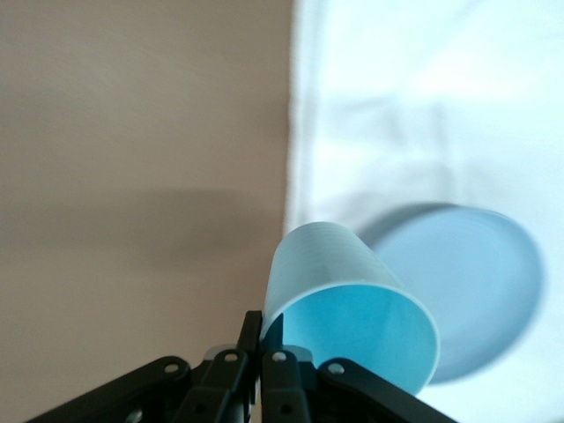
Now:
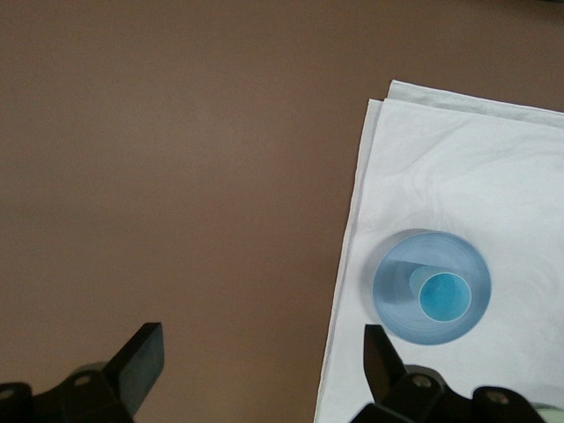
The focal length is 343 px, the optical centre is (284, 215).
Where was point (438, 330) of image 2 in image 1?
[455, 354]
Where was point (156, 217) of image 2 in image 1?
out of view
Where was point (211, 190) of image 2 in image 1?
[5, 182]
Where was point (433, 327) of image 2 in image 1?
[447, 352]
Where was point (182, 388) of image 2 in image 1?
out of view
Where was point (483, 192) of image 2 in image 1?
[535, 120]
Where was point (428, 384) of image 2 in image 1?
on the gripper
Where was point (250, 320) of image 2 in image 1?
hidden
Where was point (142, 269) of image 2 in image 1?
out of view
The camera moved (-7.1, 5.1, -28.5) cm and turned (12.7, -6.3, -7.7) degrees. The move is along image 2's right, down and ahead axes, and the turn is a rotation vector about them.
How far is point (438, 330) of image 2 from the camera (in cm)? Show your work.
Match in image 1: (455, 354)
Lens distortion: small
Corrected for the turn = (455, 354) rotated by (-12.7, 6.3, 7.7) degrees = (503, 498)
Parallax in y = 498 - 330 = 168 px
Pixels from centre = 498 - 215 = 283 px
Depth = (focal length × move down - pixels from centre × move ahead) / parallax = (343 × 5.1 - 283 × (-28.5)) / 168 = (1749.3 - (-8065.5)) / 168 = 9814.8 / 168 = 58.4 cm
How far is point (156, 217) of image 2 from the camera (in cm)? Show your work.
Match in image 1: out of view, so can't triangulate
Estimated depth ≈ 60.2 cm
